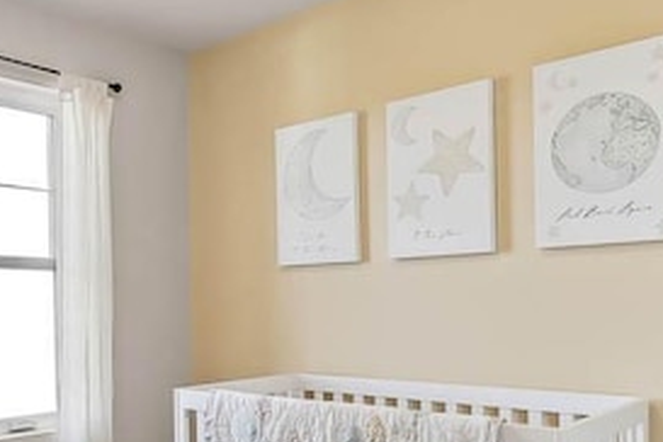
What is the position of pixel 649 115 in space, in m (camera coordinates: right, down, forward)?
(0.88, -0.29, 2.42)

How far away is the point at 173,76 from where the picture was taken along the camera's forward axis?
350 cm

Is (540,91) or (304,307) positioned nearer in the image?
(540,91)

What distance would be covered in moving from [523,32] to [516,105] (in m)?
0.24

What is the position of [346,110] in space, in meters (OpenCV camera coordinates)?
(0.03, -0.42, 3.07)

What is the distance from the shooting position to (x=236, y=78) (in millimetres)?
3412

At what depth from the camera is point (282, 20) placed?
3.28m

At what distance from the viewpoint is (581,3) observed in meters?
2.59

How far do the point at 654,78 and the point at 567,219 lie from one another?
1.49 ft

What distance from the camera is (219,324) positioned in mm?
3392

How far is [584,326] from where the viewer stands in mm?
2497

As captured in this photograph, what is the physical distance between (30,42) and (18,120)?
31 centimetres

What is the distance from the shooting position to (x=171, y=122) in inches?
136

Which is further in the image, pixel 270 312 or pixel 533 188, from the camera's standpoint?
pixel 270 312

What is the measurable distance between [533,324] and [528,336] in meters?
0.04

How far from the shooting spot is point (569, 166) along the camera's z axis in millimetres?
2535

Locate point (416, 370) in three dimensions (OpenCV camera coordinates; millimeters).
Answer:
(294, 556, 2808)

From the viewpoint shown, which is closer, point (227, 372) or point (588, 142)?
point (588, 142)

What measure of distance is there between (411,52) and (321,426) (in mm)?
1469

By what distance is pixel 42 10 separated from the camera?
290cm

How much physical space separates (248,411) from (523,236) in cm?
107
